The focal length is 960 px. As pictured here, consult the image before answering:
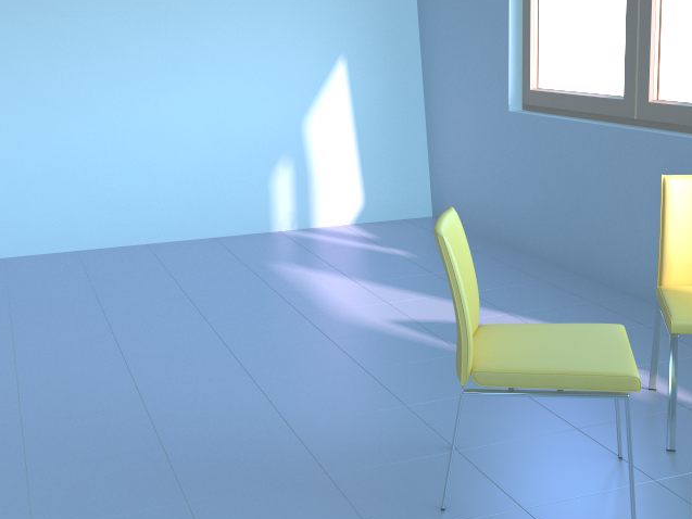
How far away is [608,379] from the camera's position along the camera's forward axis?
228 centimetres

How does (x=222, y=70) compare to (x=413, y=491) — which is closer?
(x=413, y=491)

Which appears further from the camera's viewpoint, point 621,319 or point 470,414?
point 621,319

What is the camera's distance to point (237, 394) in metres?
3.21

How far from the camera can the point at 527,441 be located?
2.82 m

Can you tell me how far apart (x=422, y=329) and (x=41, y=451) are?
5.20ft

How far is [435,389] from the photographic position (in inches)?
127

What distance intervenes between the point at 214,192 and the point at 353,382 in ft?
8.06

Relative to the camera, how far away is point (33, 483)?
2.62 meters

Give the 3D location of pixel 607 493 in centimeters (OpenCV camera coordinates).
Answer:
(66, 59, 251)

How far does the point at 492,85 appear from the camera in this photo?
5046 mm

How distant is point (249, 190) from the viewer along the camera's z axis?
18.2ft

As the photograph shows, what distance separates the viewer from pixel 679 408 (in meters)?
3.02

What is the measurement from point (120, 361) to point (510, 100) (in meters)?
2.46

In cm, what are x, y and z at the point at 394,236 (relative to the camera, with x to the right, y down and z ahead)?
(27, -13, 543)

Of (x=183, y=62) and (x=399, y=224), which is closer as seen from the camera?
(x=183, y=62)

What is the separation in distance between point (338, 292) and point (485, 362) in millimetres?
2009

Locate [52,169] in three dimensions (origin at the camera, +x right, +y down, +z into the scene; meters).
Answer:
(-1.60, -0.49, 5.18)

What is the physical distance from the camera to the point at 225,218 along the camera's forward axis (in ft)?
18.2

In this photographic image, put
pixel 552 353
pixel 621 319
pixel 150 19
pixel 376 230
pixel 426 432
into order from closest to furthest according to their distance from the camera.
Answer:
pixel 552 353 < pixel 426 432 < pixel 621 319 < pixel 150 19 < pixel 376 230

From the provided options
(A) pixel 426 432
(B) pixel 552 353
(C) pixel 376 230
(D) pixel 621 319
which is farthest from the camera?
(C) pixel 376 230

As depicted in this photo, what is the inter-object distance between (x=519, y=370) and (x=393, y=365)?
1.16 meters

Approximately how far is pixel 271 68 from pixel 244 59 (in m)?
0.16
